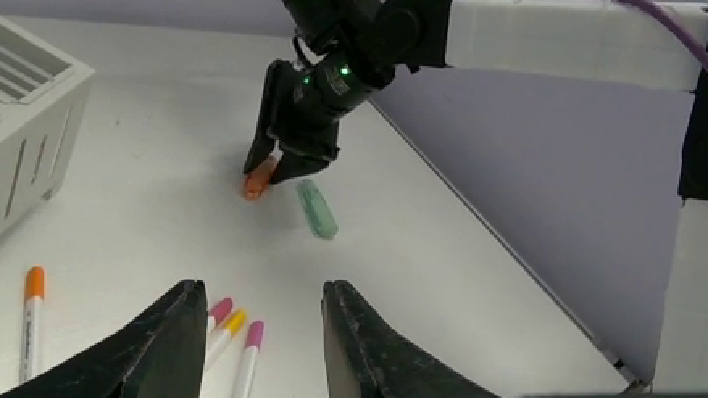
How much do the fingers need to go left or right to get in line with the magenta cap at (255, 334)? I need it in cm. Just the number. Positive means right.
-2.0
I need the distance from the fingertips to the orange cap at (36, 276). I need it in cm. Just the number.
38.4
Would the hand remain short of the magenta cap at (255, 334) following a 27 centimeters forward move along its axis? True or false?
False
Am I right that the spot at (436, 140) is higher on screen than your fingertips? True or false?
True
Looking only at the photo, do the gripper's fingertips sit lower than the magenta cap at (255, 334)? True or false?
False
